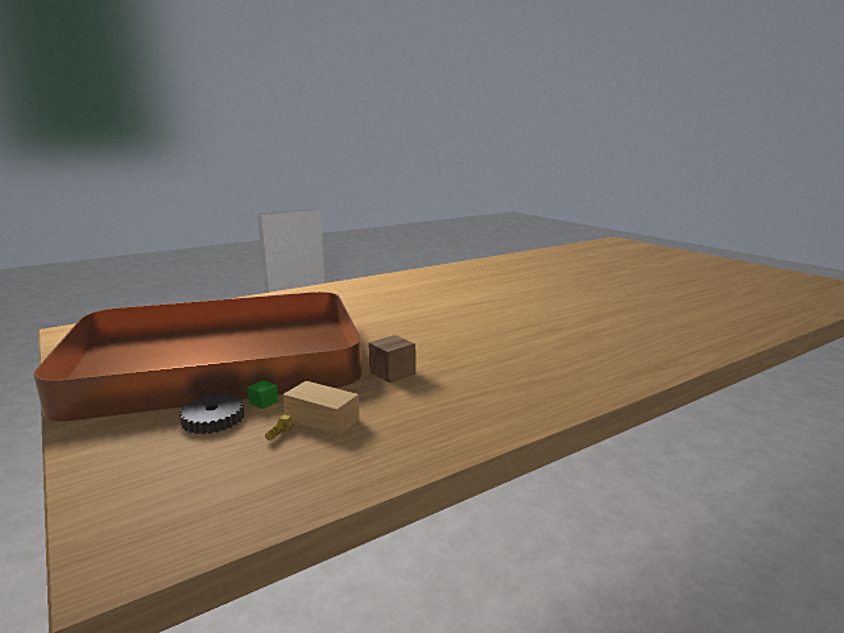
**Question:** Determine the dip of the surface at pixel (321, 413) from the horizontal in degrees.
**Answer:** about 89°

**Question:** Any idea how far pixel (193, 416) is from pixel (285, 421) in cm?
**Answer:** about 8.6 centimetres

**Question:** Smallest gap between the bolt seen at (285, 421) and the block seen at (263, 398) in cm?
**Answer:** about 4.1 centimetres

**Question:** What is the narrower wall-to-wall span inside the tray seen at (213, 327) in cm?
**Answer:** about 22.1 centimetres

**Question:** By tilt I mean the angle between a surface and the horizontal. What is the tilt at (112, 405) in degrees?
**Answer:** about 90°

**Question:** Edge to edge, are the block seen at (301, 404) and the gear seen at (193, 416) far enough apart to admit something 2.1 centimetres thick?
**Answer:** yes

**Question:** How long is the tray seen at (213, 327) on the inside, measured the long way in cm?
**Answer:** about 30.9 centimetres

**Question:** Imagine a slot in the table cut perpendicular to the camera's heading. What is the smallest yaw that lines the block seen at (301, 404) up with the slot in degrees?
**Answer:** about 29°

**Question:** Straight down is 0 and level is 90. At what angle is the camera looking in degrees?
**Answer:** about 71°

